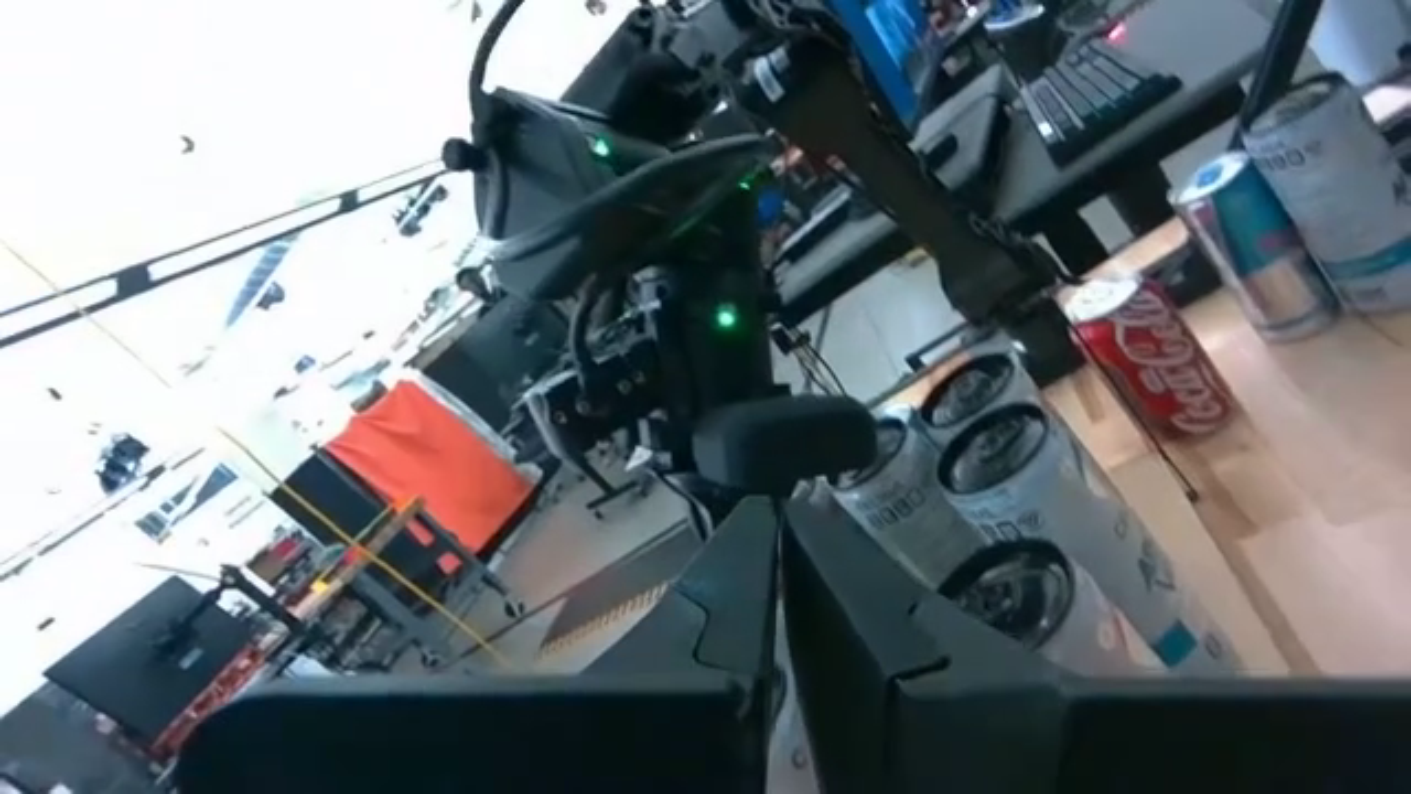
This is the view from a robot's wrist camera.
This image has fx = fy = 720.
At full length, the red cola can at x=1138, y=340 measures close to 127 mm.
